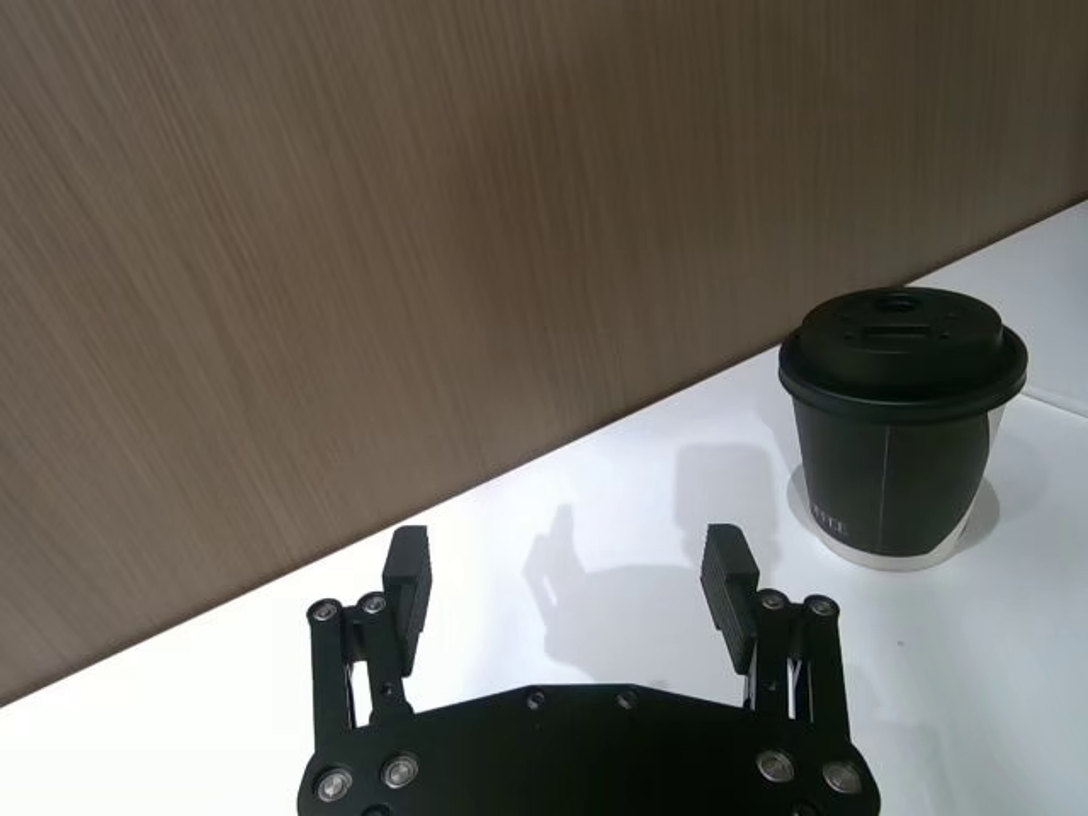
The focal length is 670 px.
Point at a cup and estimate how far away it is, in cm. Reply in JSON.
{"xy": [901, 436], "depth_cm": 24.4}
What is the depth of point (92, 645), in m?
0.351
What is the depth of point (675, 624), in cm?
28.3
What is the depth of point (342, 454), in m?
0.373
